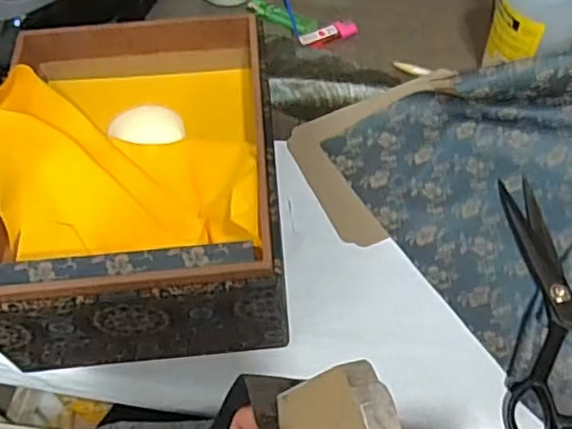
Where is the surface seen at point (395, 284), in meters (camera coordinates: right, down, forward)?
(0.091, 0.058, 0.525)

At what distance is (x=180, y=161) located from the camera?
536mm

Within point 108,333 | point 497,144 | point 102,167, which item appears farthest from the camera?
point 497,144

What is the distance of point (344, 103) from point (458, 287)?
0.736 ft

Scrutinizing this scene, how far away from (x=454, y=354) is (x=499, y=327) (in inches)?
1.72

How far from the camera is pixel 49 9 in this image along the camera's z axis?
642 millimetres

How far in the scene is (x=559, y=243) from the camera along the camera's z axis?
0.537m

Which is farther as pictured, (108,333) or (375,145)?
(375,145)

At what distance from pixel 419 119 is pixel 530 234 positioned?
15.4cm

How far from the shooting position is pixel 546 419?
45.9 centimetres

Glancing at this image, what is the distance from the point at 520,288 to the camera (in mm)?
519

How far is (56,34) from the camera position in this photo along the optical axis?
54.1cm

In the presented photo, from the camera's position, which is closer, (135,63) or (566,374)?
(566,374)

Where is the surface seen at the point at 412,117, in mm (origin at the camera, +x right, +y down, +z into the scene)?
(124, -95, 612)

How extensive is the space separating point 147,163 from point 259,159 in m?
0.123

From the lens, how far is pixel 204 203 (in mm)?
519

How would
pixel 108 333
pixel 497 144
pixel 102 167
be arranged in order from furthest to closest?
pixel 497 144
pixel 102 167
pixel 108 333

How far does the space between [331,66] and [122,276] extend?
1.137 feet

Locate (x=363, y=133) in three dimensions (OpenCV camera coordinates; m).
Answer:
(0.075, -0.078, 0.607)

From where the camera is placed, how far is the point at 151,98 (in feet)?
1.879

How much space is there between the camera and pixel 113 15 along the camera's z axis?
0.691 m

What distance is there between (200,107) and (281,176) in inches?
3.76

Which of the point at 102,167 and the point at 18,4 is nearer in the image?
the point at 102,167
